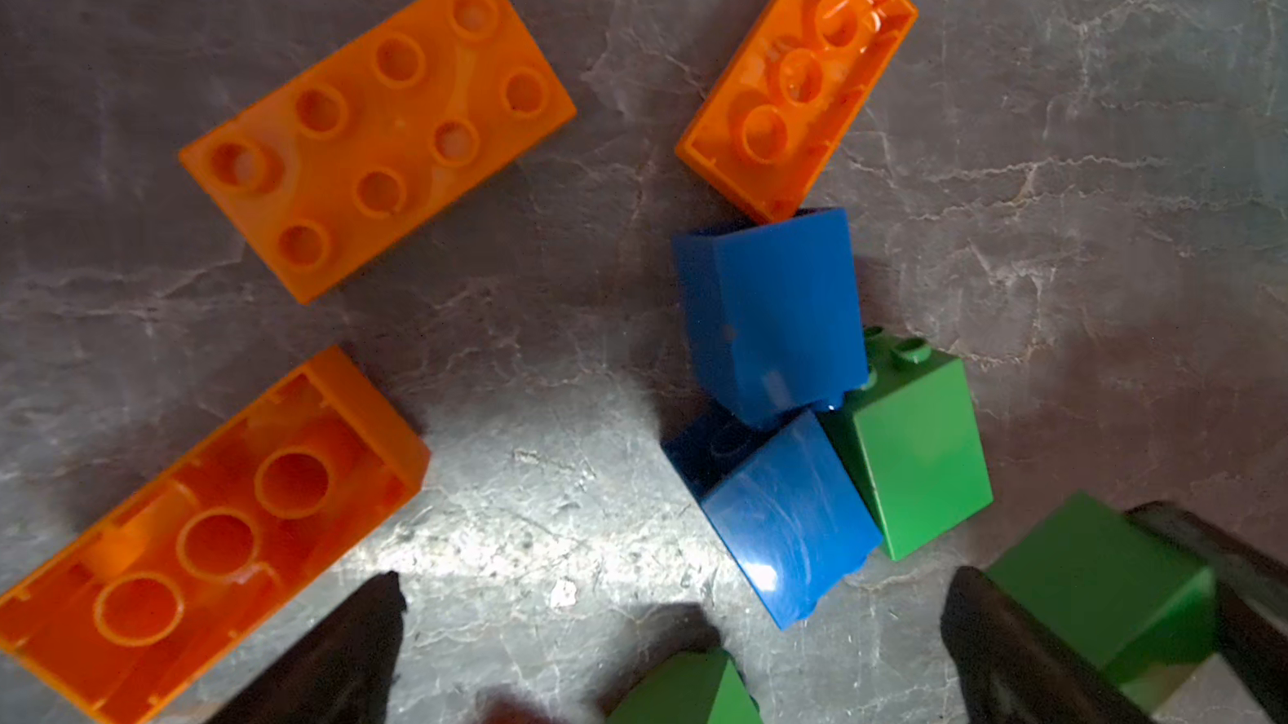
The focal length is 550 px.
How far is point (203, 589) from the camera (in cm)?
10.4
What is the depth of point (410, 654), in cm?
13.4
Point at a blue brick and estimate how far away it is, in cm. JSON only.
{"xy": [769, 289], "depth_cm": 11.8}
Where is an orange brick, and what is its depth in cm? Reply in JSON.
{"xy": [394, 126], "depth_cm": 10.4}
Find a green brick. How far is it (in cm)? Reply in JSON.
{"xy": [905, 429], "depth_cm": 13.1}
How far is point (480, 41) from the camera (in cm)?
10.6
